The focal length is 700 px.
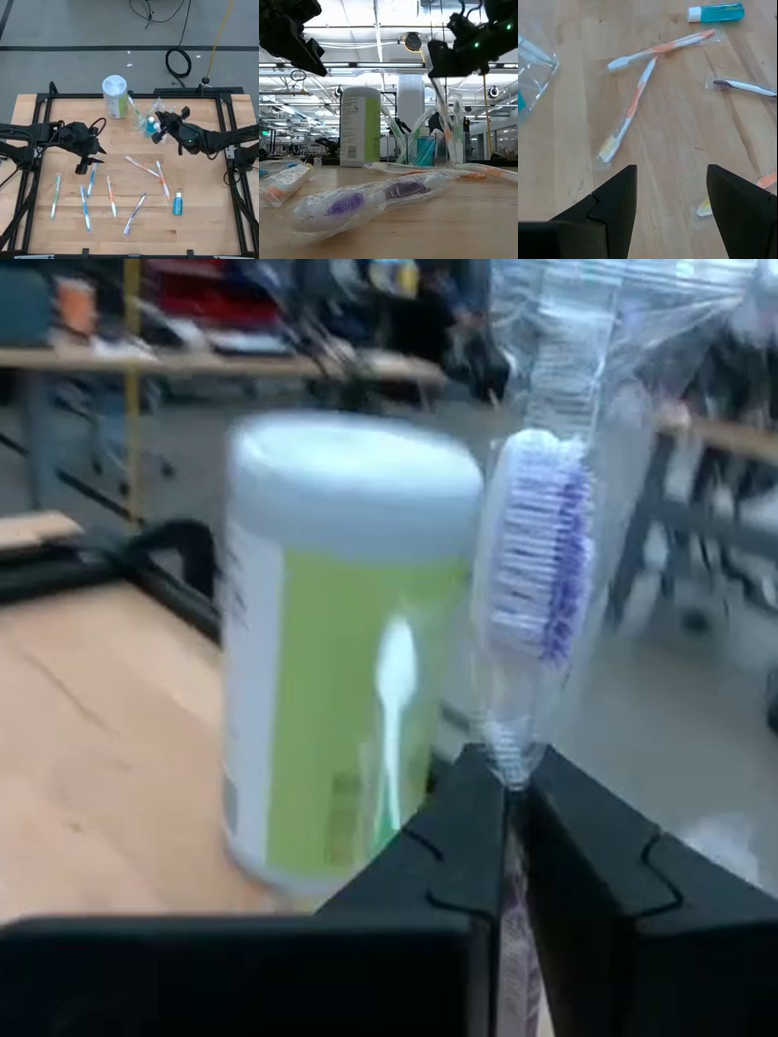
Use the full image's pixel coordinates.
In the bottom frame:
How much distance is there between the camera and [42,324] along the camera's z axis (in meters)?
1.947

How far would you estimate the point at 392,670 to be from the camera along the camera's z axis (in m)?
0.271

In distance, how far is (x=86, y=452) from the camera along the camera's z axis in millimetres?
3409

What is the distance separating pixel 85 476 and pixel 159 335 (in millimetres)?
1201

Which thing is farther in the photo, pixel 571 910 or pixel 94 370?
pixel 94 370

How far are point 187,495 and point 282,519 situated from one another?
10.055ft

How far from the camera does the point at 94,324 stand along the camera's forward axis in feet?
7.168

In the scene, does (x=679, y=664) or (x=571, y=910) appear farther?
(x=679, y=664)

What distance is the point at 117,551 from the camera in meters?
0.628

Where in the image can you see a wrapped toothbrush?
(537, 562)

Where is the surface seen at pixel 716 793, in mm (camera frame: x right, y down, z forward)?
(917, 409, 1889)

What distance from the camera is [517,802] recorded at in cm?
8.8

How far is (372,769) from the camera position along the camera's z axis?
32.0 cm

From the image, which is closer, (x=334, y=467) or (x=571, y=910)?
(x=571, y=910)

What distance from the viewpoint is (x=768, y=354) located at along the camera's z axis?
95.89 inches

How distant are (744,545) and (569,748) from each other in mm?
1029

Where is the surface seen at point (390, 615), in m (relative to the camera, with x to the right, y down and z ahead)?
(0.001, -0.013, 0.280)

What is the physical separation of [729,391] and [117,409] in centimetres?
273.3
